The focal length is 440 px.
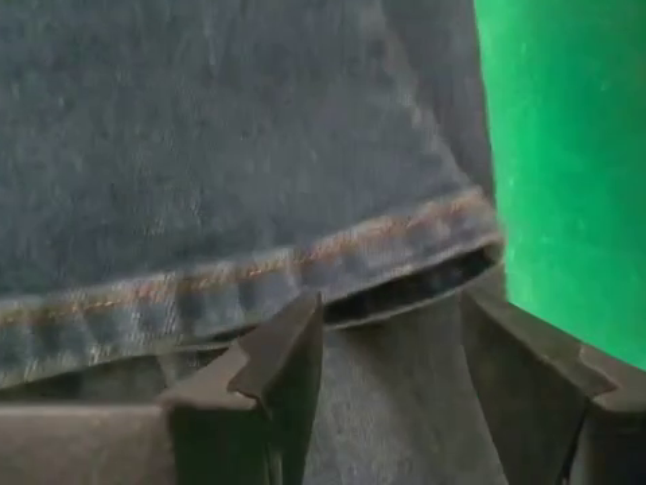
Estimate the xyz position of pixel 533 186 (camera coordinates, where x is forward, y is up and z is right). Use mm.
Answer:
(175, 23, 87)

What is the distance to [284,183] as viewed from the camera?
0.163 m

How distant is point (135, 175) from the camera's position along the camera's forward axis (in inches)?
6.31

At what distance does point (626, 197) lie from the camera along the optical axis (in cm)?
17.2

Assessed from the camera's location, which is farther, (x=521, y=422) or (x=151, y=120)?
(x=151, y=120)

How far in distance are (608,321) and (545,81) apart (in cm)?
10.2

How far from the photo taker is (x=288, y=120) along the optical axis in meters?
0.166

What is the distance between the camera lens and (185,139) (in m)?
0.163

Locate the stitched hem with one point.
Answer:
[252,275]

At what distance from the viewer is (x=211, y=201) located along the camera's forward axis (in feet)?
0.525

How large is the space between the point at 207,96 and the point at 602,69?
16.1cm

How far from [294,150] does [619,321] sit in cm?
14.6

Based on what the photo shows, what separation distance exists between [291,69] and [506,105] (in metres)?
0.089

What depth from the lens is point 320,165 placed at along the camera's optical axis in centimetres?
16.4

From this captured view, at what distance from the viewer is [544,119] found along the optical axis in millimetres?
177

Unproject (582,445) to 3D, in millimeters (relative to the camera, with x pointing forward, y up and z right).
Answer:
(59, -28, 36)
